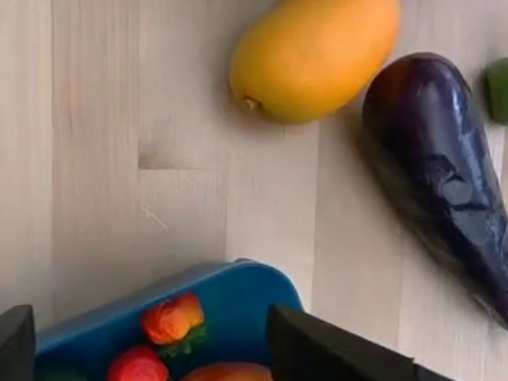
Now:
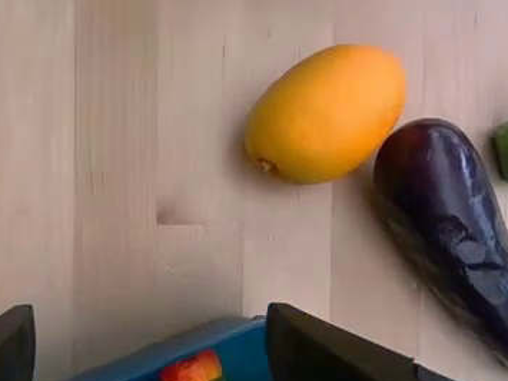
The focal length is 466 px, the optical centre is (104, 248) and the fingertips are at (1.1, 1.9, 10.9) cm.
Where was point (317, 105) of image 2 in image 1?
[307, 37]
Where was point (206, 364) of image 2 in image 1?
[188, 309]
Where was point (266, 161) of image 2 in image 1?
[252, 99]
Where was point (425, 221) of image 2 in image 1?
[413, 161]
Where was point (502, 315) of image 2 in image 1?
[485, 257]
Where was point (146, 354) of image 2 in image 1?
[127, 300]
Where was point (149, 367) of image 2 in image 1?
[129, 311]
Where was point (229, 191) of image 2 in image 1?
[214, 132]
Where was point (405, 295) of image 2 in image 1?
[389, 238]
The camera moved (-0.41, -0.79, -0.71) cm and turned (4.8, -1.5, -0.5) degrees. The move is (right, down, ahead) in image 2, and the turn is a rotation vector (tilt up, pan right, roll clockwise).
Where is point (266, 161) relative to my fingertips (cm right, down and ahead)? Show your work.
Match in image 1: (252, 99)
Lens distortion: small
With the camera's turn undone = (252, 99) rotated by (-4.8, 1.5, 0.5) degrees = (263, 141)
Shift in y = 141 − 161 = -20 px
Pixels from centre = 141 − 248 = -107 px
Depth = (focal length × move down − pixels from centre × move ahead) ÷ shift = (466 × (-0.79) − (-107) × (-0.71)) ÷ (-20) = (-368.14 − 75.97) ÷ (-20) = -444.11 ÷ (-20) = 22.2 cm
Right of the camera = (x − centre x) × depth ÷ focal length = (266 − 104) × 22.2 ÷ 466 = 7.7 cm
Down from the camera = (y − centre y) × depth ÷ focal length = (161 − 248) × 22.2 ÷ 466 = -4.1 cm
Offset = (right, down, depth) − fingertips = (7.7, -4.1, 22.2) − (1.1, 1.9, 10.9) = (6.6, -6.0, 11.3) cm
Between the fingers? no
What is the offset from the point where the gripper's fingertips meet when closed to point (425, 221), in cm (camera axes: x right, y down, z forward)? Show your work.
Match in image 1: (413, 161)
Lens distortion: small
With the camera's turn undone = (413, 161) rotated by (-4.8, 1.5, 0.5) degrees = (428, 202)
Shift in y = 202 − 221 = -19 px
Pixels from centre = 202 − 248 = -46 px
Depth = (focal length × move down − pixels from centre × move ahead) ÷ shift = (466 × (-0.79) − (-46) × (-0.71)) ÷ (-19) = (-368.14 − 32.66) ÷ (-19) = -400.8 ÷ (-19) = 21.1 cm
Right of the camera ≈ 14.7 cm
Down from the camera ≈ -1.2 cm
Offset = (right, down, depth) − fingertips = (14.7, -1.2, 21.1) − (1.1, 1.9, 10.9) = (13.6, -3.1, 10.2) cm
Between the fingers? no
